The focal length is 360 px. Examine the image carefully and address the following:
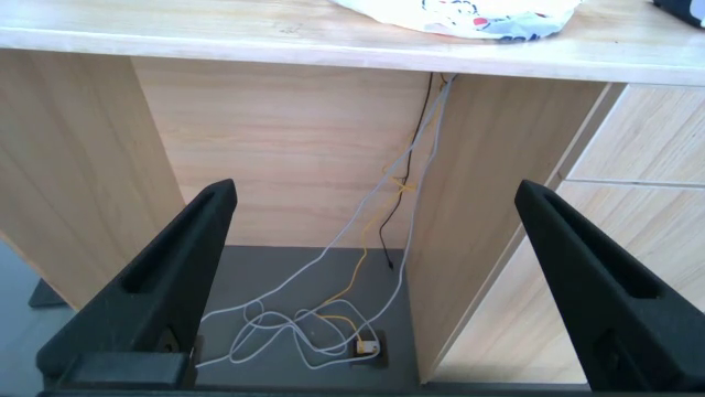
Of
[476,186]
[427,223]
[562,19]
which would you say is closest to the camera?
[562,19]

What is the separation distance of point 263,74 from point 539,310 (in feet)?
2.54

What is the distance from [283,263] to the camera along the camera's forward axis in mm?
1269

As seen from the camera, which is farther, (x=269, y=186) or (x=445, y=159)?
(x=269, y=186)

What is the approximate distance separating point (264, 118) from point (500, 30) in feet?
2.30

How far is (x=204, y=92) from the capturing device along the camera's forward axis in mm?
901

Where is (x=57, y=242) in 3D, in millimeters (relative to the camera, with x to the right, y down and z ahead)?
(-522, 62, 659)

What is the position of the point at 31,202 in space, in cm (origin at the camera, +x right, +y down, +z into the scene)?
(-51.7, -0.8, 60.1)

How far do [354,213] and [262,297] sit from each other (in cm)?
39.8

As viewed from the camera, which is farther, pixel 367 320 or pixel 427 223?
pixel 367 320

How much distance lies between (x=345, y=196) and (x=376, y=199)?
96 millimetres

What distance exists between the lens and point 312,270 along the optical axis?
4.113 ft

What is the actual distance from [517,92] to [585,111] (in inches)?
6.52

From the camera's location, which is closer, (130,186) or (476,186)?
(476,186)

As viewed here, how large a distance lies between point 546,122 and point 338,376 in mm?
875

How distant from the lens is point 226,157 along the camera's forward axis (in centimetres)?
104.3

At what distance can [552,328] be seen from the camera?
0.75 metres

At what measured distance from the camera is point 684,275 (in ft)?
1.96

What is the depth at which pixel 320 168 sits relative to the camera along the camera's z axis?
3.506ft

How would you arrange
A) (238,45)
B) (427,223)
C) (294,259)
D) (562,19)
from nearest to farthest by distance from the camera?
(238,45)
(562,19)
(427,223)
(294,259)

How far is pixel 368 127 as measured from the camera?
970mm

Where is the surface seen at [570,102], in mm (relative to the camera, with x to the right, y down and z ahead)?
(262, -125, 440)

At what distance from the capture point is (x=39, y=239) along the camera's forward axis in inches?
24.42
